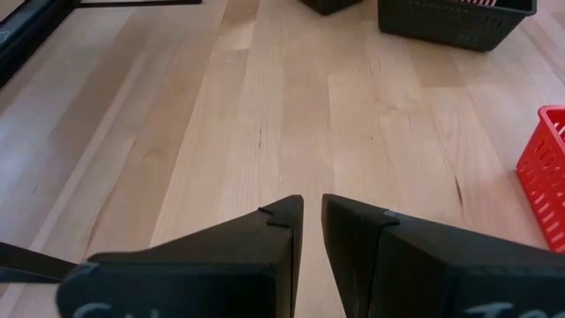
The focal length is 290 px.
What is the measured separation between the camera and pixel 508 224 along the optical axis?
7.98 inches

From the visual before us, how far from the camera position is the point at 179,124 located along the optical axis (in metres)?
0.275

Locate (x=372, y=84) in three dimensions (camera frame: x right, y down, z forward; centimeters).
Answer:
(9.2, -8.2, 29.9)

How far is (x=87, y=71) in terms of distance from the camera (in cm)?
33.3

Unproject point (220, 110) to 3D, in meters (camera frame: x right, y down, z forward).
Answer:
(-0.064, -0.051, 0.284)

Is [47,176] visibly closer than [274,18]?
Yes

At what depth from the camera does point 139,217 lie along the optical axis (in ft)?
0.712

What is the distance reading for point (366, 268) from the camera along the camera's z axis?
64mm

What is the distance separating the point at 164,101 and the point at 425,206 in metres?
0.263

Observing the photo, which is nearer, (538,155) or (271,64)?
(538,155)

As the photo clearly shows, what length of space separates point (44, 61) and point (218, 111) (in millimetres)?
251

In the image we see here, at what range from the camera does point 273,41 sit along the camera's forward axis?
0.353 m

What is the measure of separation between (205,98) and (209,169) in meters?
0.092

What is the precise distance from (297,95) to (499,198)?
0.193 m

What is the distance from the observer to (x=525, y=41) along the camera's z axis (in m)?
0.333

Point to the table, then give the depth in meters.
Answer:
[291,106], 0.283 meters

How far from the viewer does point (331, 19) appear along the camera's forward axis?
0.378 meters

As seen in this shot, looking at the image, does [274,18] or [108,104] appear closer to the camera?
[108,104]
